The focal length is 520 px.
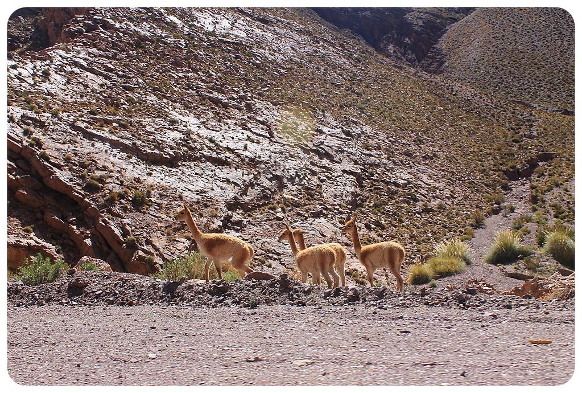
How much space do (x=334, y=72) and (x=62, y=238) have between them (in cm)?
3284

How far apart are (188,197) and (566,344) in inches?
707

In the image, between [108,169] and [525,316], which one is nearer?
[525,316]

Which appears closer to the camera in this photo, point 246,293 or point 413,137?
point 246,293

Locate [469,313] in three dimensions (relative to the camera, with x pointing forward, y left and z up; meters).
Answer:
(7.45, -2.55, -1.67)

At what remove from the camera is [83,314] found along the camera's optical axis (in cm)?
879

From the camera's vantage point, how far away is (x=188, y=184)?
75.6ft

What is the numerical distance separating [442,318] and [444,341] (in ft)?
3.81

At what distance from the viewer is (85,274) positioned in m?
10.8

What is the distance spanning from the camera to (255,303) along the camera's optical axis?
8.52 metres

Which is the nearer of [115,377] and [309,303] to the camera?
[115,377]

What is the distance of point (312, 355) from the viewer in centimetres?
581

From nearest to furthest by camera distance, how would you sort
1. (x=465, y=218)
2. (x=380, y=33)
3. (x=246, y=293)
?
(x=246, y=293)
(x=465, y=218)
(x=380, y=33)

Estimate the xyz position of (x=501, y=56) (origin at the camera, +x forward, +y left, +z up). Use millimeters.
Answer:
(57125, -23012, 15331)

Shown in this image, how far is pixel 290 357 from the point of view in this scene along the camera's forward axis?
5.74 m

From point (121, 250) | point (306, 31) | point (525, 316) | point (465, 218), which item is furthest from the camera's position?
point (306, 31)

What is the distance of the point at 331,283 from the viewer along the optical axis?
35.4 ft

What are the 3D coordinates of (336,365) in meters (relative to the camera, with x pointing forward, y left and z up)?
(5.43, -0.47, -1.75)

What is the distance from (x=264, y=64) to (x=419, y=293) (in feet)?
113

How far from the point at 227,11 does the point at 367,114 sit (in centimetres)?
1740

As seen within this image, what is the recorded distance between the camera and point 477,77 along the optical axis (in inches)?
2237

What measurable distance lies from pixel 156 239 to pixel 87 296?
8855 millimetres

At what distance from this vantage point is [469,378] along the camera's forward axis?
4.86 m
